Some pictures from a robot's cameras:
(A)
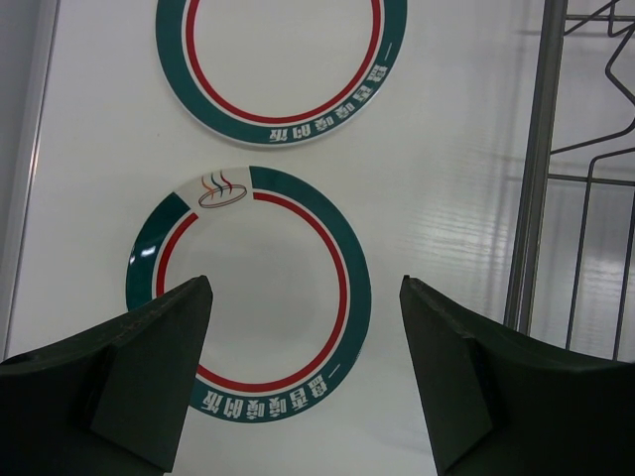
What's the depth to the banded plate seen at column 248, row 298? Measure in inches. About 12.6 inches.
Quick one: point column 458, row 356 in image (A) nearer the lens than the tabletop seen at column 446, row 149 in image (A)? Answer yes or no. Yes.
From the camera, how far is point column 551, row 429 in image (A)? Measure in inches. The depth is 2.2 inches.
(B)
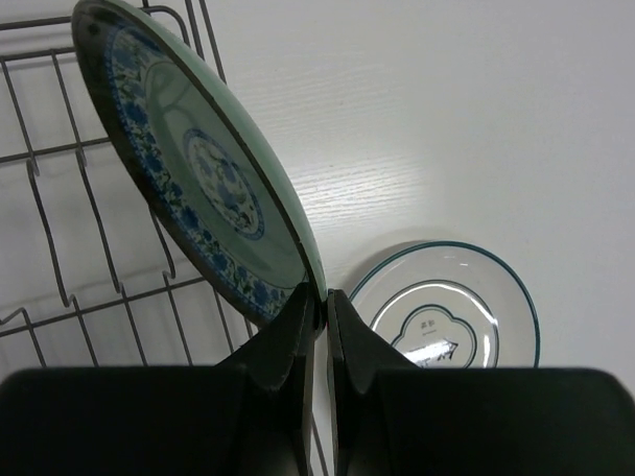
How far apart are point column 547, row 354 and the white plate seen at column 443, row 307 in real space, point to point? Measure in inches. ~5.0 inches
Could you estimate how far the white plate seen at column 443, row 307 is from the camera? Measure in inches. 14.3 inches or so.
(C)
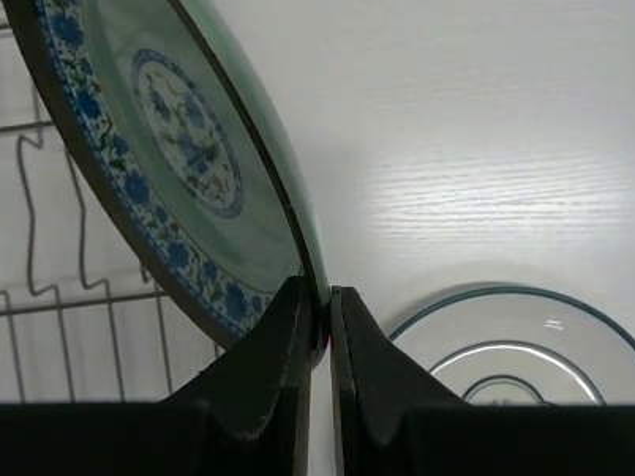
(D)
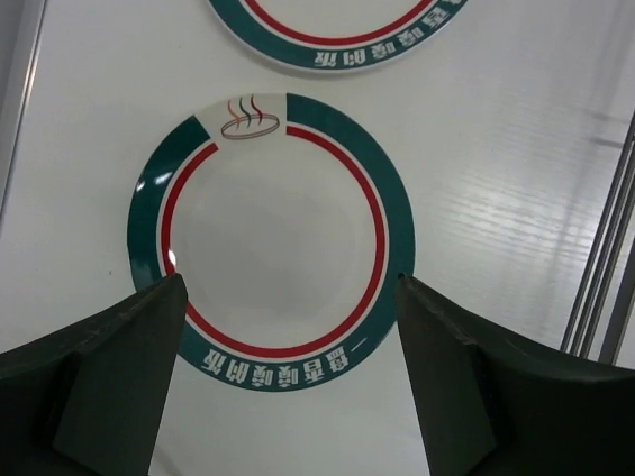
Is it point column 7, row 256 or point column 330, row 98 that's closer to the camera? Point column 330, row 98.
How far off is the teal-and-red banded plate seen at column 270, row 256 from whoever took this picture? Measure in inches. The camera is 12.2 inches from the teal-and-red banded plate seen at column 270, row 256.
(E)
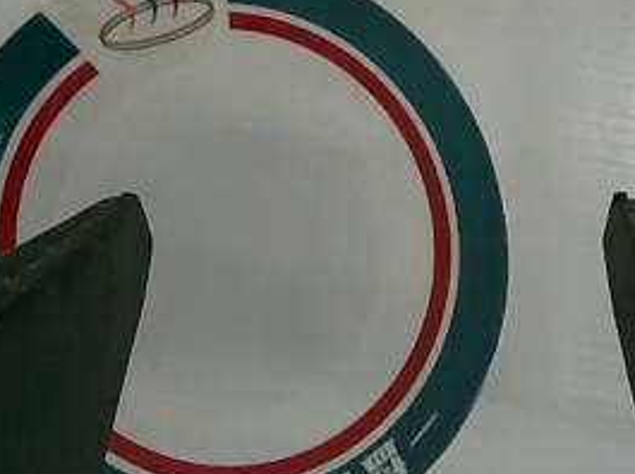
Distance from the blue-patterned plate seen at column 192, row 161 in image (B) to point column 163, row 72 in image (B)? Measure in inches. My estimate is 1.7 inches.
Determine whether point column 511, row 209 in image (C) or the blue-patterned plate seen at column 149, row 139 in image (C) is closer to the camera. The blue-patterned plate seen at column 149, row 139 in image (C) sits closer.
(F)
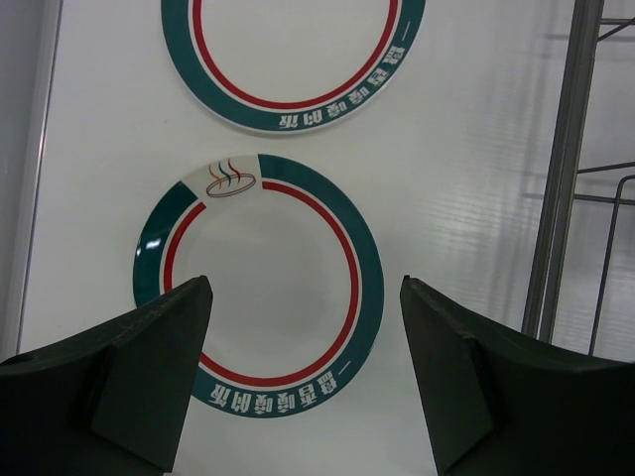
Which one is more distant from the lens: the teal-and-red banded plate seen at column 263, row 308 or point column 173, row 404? The teal-and-red banded plate seen at column 263, row 308 is more distant.
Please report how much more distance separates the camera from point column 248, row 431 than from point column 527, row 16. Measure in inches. Roughly 2.0 inches farther from the camera.
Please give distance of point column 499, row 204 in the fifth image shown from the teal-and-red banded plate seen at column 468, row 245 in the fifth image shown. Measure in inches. 0.7 inches or so.
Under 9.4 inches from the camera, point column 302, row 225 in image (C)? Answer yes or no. Yes.
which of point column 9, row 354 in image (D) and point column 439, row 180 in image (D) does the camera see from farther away Point column 439, row 180 in image (D) is more distant.
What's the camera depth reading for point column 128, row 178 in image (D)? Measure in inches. Around 12.9 inches.
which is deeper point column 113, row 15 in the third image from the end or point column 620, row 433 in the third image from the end point column 113, row 15 in the third image from the end
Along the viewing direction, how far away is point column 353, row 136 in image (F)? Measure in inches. Depth: 11.5 inches.
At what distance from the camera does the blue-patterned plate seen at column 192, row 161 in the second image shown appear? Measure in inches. The blue-patterned plate seen at column 192, row 161 in the second image shown sits about 7.5 inches away.
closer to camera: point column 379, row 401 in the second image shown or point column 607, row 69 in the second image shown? Should be point column 379, row 401 in the second image shown.
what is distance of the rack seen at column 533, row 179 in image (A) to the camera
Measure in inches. About 8.0 inches from the camera.
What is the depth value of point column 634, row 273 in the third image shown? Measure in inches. I'd say 14.8 inches.
